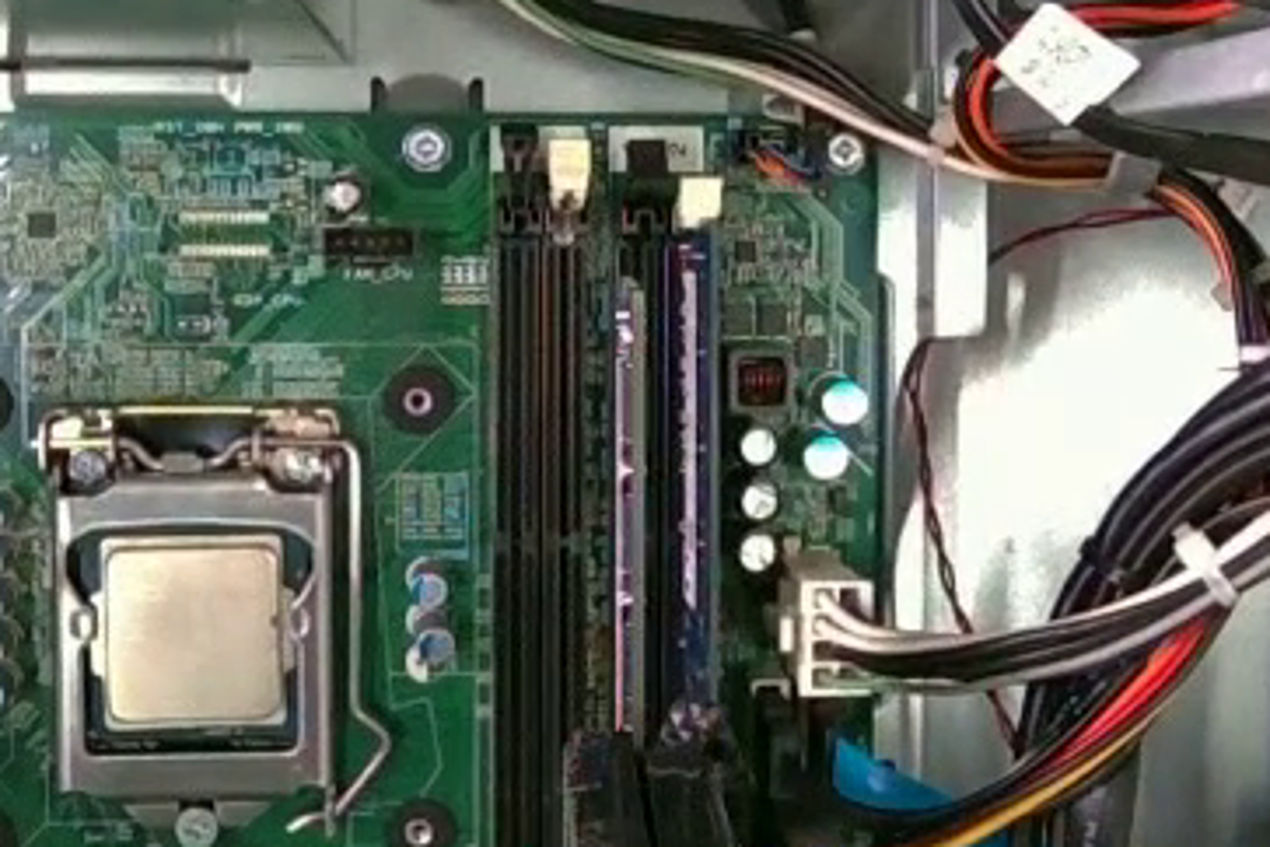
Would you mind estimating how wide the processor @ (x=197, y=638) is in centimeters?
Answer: Roughly 3.1 cm.
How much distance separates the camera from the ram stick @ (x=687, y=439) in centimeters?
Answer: Roughly 22.8 cm.
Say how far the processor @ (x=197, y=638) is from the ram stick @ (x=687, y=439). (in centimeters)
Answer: Roughly 8.8 cm.
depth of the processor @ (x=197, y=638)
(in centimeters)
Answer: Roughly 23.1 cm.
